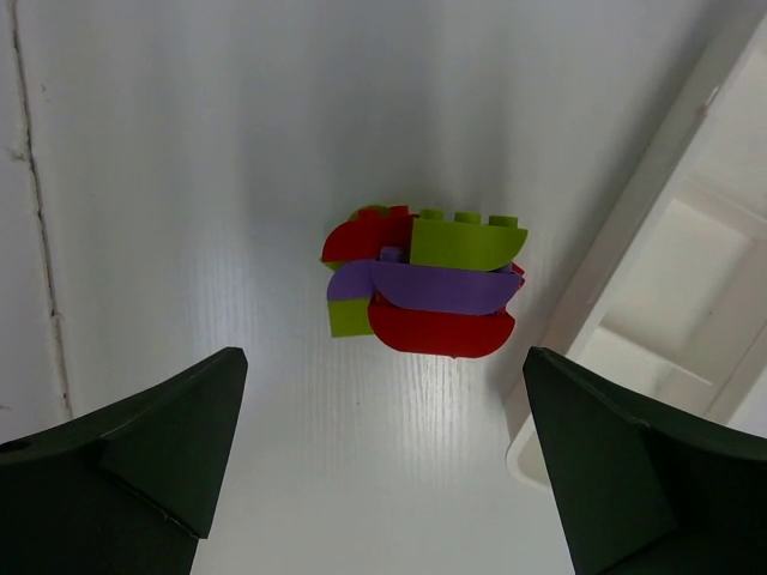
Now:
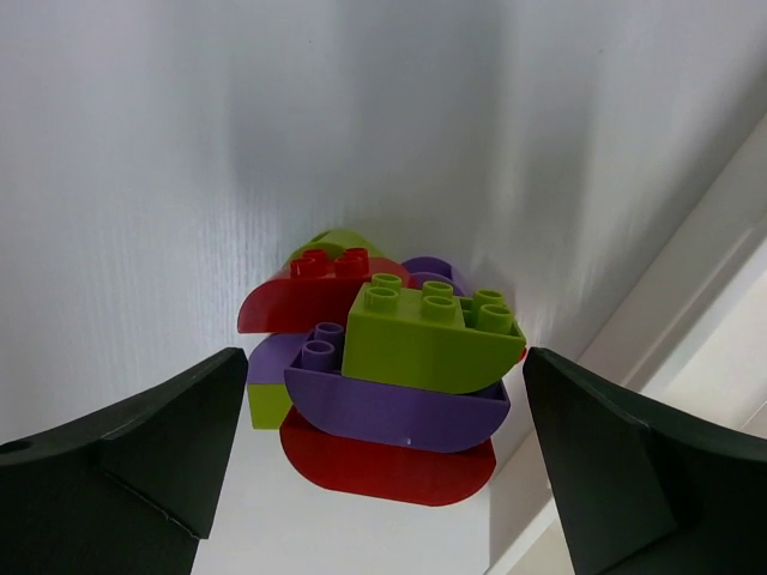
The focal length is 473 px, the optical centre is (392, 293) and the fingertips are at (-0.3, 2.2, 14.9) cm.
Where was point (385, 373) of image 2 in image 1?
[437, 259]
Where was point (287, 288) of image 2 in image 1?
[357, 225]
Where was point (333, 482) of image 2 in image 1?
[406, 345]
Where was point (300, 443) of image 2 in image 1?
[383, 319]
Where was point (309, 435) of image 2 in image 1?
[389, 311]
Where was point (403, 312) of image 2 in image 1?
[447, 218]
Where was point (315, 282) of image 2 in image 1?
[377, 220]
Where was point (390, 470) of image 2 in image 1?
[443, 332]
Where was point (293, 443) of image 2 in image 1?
[378, 319]
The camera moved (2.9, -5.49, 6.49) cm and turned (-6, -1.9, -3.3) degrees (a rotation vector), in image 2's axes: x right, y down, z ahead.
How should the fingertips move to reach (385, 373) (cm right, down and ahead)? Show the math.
In image 1: (437, 259)
Lens distortion: small
Without the rotation = (437, 259) rotated by (6, 1.9, 3.3) degrees = (457, 212)
Shift in y = 212 − 373 = -161 px
Pixels from centre = 212 − 293 = -81 px
Depth = (focal length × move down − pixels from centre × move ahead) ÷ shift = (473 × (-5.49) − (-81) × 6.49) ÷ (-161) = (-2596.77 − (-525.69)) ÷ (-161) = -2071.08 ÷ (-161) = 12.9 cm
Right of the camera = (x − centre x) × depth ÷ focal length = (385 − 392) × 12.9 ÷ 473 = -0.2 cm
Down from the camera = (y − centre y) × depth ÷ focal length = (373 − 293) × 12.9 ÷ 473 = 2.2 cm
From the fingertips = (right, down, depth) − fingertips = (-0.2, 2.2, 12.9) − (-0.3, 2.2, 14.9) = (0.1, 0.0, -2.0) cm
Would the fingertips close on that exact spot? maybe
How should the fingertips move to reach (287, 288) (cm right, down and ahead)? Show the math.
In image 1: (357, 225)
Lens distortion: small
Without the rotation = (357, 225) rotated by (6, 1.9, 3.3) degrees = (378, 172)
Shift in y = 172 − 288 = -116 px
Pixels from centre = 172 − 293 = -121 px
Depth = (focal length × move down − pixels from centre × move ahead) ÷ shift = (473 × (-5.49) − (-121) × 6.49) ÷ (-116) = (-2596.77 − (-785.29)) ÷ (-116) = -1811.48 ÷ (-116) = 15.6 cm
Right of the camera = (x − centre x) × depth ÷ focal length = (287 − 392) × 15.6 ÷ 473 = -3.5 cm
Down from the camera = (y − centre y) × depth ÷ focal length = (288 − 293) × 15.6 ÷ 473 = -0.2 cm
From the fingertips = (right, down, depth) − fingertips = (-3.5, -0.2, 15.6) − (-0.3, 2.2, 14.9) = (-3.2, -2.4, 0.7) cm
Would the fingertips close on that exact spot? no
